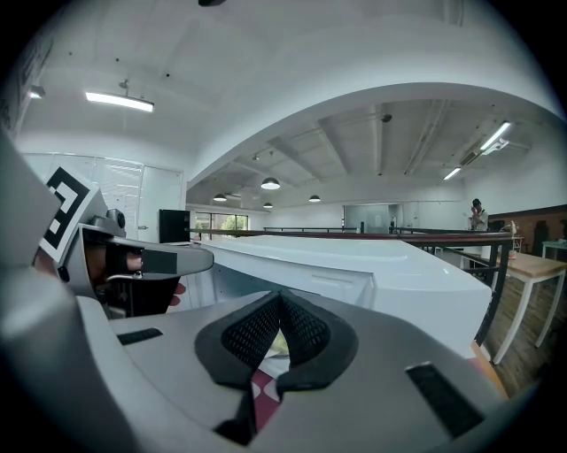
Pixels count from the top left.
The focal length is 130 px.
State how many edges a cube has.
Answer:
A cube has 12 edges.
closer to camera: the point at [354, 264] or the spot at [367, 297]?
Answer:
spot at [367, 297]
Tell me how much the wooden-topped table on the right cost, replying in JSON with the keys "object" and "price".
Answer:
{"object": "wooden-topped table", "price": "can't tell from the photo"}
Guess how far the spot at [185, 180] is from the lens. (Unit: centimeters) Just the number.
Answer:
278.6
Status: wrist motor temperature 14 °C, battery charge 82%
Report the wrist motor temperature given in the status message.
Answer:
14 °C
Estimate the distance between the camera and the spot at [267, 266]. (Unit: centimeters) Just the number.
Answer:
17.2
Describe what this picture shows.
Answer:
A fisheye view over a grey gripper with black textured fingers shows a large white surface in a bright room with white walls, hanging lamps and a person in the background on the right.
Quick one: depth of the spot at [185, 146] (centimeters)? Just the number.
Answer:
265.6
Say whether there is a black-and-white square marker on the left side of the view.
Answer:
Yes, a black-and-white square marker is visible on the left.
